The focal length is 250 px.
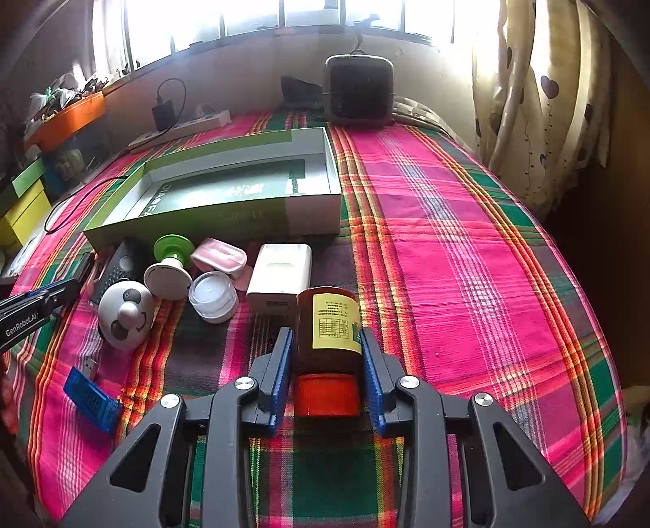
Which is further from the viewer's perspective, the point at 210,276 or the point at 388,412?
the point at 210,276

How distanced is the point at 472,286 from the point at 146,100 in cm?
77.6

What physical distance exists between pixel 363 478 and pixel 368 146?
0.349m

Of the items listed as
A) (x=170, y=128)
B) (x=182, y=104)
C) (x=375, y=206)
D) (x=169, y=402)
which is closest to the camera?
(x=169, y=402)

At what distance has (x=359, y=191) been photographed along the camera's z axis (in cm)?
22.2

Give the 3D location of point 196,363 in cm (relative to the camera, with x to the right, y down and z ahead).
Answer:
(-7.0, 5.0, 11.9)

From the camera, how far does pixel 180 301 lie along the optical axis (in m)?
0.147

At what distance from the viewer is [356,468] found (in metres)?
0.085

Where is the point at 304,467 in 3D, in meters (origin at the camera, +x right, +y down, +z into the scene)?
(-0.009, 0.086, 0.086)

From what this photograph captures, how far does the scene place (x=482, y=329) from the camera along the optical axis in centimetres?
12.8

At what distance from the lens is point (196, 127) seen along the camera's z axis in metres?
0.414

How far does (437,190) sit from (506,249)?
95 millimetres

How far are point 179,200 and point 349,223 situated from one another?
182 mm

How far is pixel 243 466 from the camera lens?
4.7 centimetres

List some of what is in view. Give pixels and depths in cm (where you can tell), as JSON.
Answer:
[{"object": "white adapter block", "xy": [280, 272], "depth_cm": 13.6}, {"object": "small clear jar", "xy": [213, 296]}, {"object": "cloth", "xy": [466, 264], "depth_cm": 16.2}, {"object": "panda-faced white dome", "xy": [125, 317], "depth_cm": 11.4}, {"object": "brown bottle", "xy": [329, 325], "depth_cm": 10.1}, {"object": "dark square fan", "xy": [360, 89], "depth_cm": 31.9}]

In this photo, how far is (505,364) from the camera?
0.365 ft

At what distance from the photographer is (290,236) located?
182mm

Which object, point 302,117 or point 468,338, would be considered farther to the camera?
point 302,117
